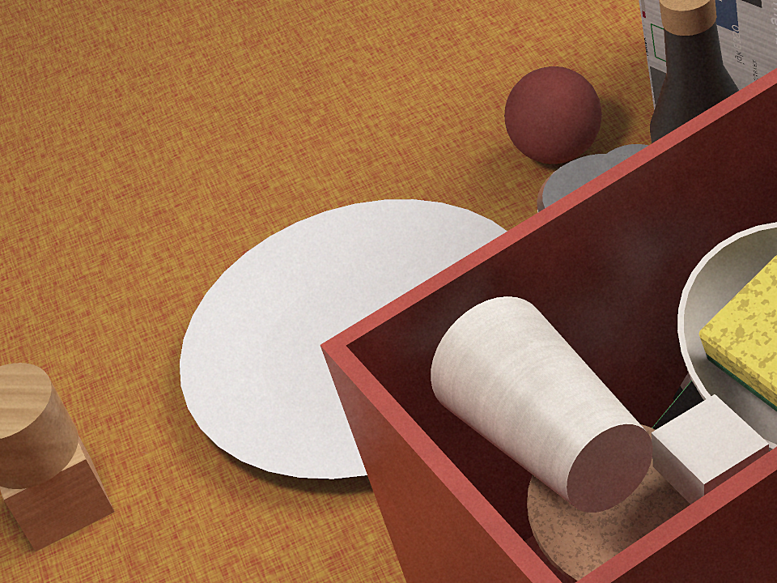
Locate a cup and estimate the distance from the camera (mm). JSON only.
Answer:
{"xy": [540, 404], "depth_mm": 763}

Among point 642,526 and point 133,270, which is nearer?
point 642,526

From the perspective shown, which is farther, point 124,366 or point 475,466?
point 124,366

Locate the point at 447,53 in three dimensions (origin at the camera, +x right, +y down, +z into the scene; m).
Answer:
(0.046, -0.186, 1.321)

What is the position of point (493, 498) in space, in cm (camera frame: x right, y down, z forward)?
(5.8, 11.5, 93.9)

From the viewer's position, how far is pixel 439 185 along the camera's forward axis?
121.4 centimetres

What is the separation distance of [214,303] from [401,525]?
32.3cm

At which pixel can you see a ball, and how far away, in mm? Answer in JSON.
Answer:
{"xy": [553, 115], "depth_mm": 1154}

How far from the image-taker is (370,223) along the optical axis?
46.46 inches

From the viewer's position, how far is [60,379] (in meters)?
1.160

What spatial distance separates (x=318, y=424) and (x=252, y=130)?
31.8 cm

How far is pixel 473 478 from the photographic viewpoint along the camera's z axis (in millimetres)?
920

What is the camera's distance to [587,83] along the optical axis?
3.843ft

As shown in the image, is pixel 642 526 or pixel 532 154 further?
pixel 532 154

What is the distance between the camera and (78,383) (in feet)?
3.783

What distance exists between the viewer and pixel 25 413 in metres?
0.998

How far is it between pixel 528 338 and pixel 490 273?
0.058m

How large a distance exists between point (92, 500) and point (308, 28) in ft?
1.620

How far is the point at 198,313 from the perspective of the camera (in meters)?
1.148
